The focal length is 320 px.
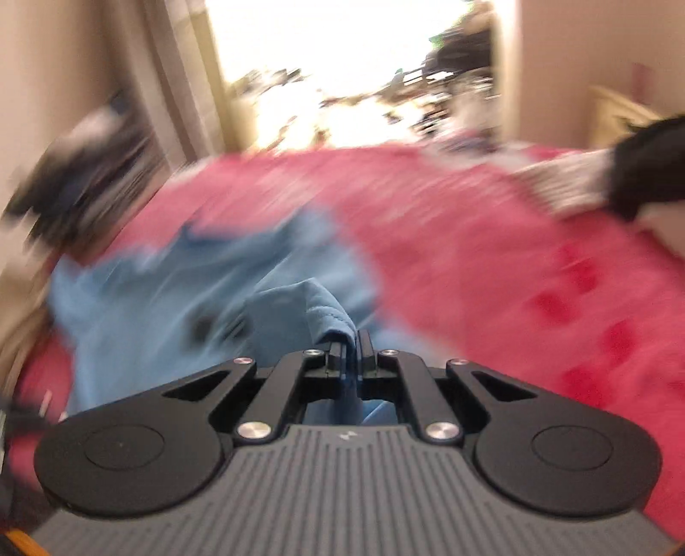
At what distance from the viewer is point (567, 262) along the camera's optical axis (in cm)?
27.8

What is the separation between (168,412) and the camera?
56 mm

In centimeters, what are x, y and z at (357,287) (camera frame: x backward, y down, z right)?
(-28.0, 1.4, 0.6)

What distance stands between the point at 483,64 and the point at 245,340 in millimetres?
1851

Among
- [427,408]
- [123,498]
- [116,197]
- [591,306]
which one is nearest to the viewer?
[123,498]

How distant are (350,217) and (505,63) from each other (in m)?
1.423

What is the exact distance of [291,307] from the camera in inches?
7.74

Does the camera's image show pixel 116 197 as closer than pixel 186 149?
Yes

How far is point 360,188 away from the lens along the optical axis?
43.1cm

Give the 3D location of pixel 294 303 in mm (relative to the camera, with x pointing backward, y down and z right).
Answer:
(-195, 20, -34)

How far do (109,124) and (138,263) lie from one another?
0.328m

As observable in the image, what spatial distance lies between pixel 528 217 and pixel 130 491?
16.12 inches

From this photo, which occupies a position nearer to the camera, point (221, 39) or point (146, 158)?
point (146, 158)

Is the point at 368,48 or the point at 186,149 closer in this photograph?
the point at 186,149

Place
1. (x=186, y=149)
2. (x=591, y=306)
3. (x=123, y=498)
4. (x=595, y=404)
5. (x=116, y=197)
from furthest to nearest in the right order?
(x=186, y=149) → (x=116, y=197) → (x=591, y=306) → (x=595, y=404) → (x=123, y=498)

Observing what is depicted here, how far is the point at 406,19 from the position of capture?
2007mm

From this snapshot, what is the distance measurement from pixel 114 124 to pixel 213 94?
57.72 inches

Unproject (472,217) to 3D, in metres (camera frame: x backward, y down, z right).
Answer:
(-0.352, -0.063, 0.142)

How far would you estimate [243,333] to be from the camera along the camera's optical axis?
260 mm

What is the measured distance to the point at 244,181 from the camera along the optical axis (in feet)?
1.689

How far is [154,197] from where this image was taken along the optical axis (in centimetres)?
55.1

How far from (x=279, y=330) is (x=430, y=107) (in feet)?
6.822

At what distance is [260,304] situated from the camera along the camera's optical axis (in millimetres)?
212
